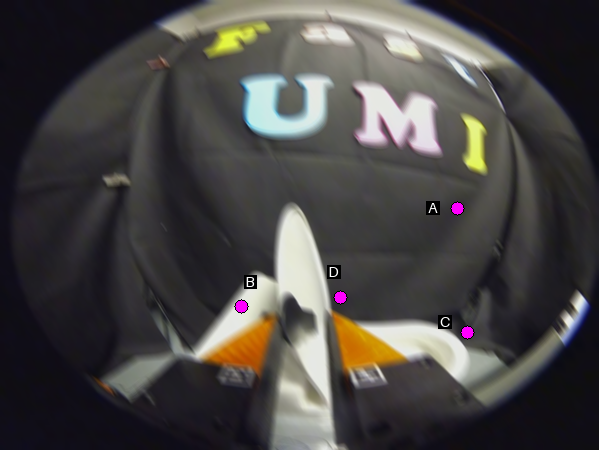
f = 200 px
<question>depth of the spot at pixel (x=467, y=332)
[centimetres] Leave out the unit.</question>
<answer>77.6</answer>
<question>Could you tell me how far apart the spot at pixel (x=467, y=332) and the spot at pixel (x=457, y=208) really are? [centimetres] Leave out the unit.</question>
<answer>94.1</answer>
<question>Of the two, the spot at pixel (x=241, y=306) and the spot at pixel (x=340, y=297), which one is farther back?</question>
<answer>spot at pixel (x=340, y=297)</answer>
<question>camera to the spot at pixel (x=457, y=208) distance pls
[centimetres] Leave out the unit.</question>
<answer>69.8</answer>
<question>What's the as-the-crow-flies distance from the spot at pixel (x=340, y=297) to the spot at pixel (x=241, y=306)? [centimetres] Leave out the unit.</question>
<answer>53.2</answer>
